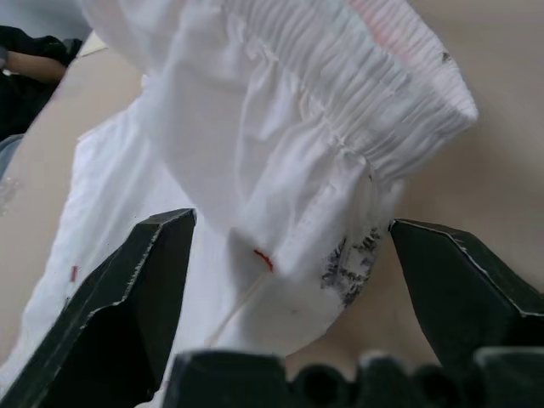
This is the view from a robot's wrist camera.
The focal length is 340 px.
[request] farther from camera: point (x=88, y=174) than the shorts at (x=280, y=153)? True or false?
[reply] true
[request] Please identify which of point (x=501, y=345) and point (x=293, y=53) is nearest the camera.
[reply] point (x=501, y=345)
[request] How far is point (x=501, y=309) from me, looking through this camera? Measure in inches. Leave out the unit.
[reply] 2.4
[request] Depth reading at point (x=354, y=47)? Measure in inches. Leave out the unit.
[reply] 3.1
